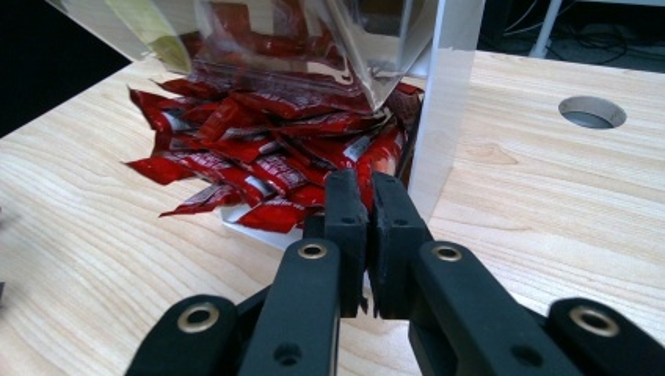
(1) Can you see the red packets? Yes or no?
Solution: Yes.
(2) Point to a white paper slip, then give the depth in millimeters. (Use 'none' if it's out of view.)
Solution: none
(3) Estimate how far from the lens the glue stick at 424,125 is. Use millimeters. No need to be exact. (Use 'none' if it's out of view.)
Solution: none
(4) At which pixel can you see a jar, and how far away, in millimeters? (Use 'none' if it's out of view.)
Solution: none
